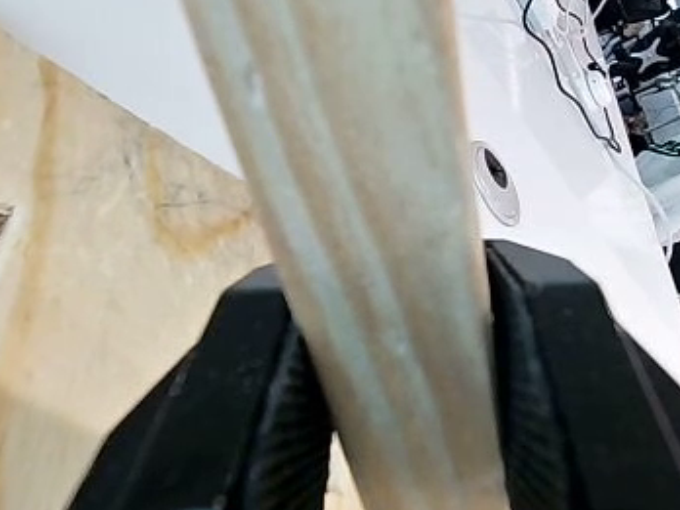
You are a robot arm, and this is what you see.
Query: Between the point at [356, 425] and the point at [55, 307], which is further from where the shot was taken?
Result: The point at [55, 307]
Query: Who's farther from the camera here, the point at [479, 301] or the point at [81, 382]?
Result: The point at [81, 382]
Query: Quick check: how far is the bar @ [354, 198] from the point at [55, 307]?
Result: Roughly 6.3 centimetres
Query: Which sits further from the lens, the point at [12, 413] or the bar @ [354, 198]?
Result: The point at [12, 413]
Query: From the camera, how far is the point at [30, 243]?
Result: Roughly 10.5 centimetres
